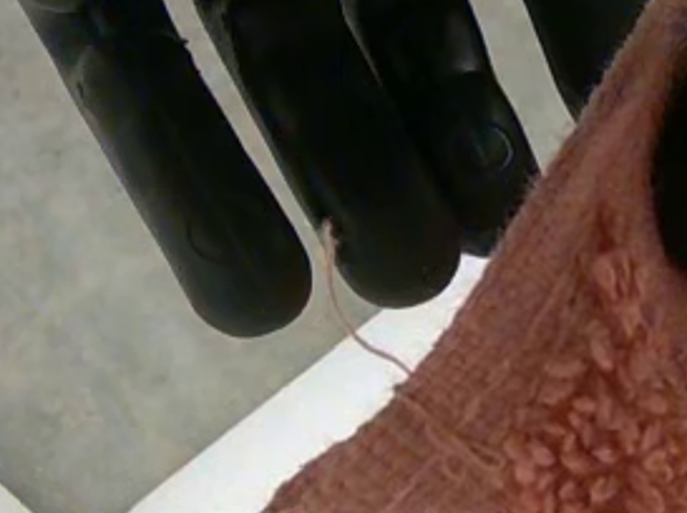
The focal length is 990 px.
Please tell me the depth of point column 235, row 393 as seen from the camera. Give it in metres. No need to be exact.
approx. 0.68 metres
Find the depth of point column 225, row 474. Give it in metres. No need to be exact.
approx. 0.62 metres
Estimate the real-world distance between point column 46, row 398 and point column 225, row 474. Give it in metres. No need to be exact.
approx. 0.13 metres
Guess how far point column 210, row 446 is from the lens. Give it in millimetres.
approx. 679 millimetres
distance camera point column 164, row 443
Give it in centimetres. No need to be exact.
approx. 68 centimetres
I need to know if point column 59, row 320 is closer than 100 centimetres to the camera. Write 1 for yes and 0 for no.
1
